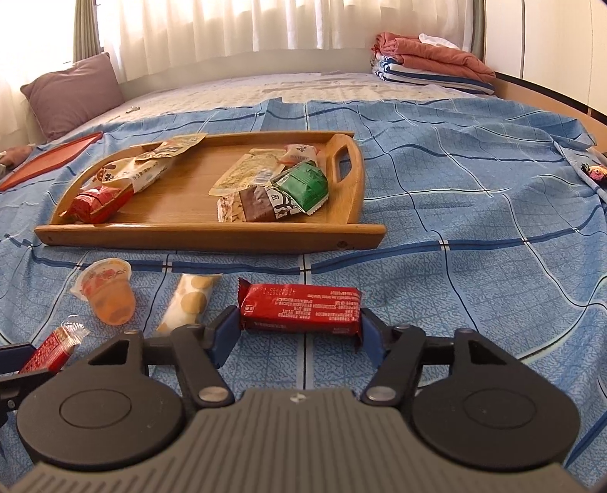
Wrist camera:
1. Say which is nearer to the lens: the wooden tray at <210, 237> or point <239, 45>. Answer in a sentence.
Of the two, the wooden tray at <210, 237> and point <239, 45>, the one nearest the camera is the wooden tray at <210, 237>.
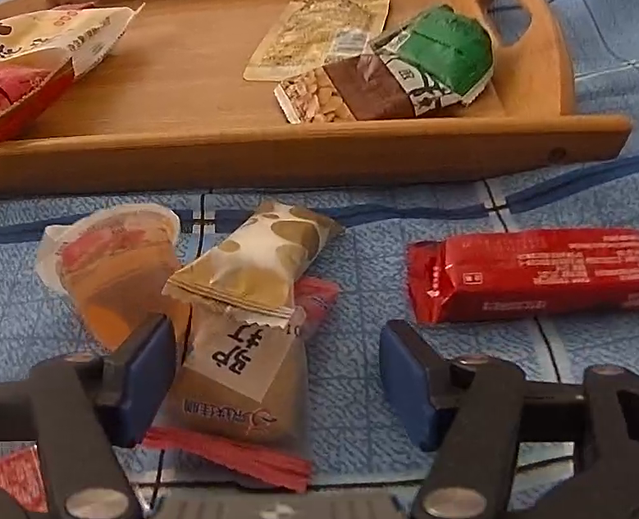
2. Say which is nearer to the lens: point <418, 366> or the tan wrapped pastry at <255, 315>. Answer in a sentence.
Of the two, point <418, 366> and the tan wrapped pastry at <255, 315>, the one nearest the camera is point <418, 366>.
